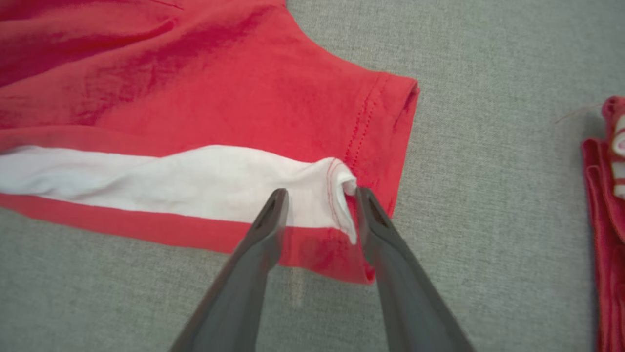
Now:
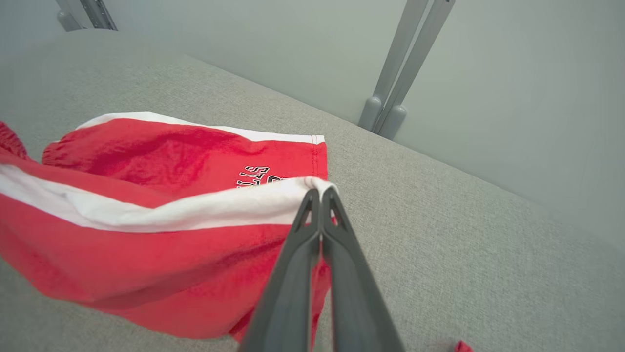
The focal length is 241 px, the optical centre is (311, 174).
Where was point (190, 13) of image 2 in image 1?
out of view
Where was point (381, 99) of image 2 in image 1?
out of view
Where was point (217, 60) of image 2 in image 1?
out of view
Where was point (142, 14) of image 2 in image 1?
out of view
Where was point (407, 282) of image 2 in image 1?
[500, 50]
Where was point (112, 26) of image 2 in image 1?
out of view
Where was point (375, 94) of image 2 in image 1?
out of view
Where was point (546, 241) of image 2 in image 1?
out of view
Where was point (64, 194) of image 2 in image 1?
out of view
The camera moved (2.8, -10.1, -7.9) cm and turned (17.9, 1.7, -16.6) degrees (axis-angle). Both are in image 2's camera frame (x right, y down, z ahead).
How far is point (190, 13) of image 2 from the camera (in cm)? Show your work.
In image 1: out of view, so can't triangulate
Depth by eye ≈ 65.2 cm
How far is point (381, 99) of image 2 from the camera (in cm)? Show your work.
In image 1: out of view, so can't triangulate
Depth by eye ≈ 60.3 cm
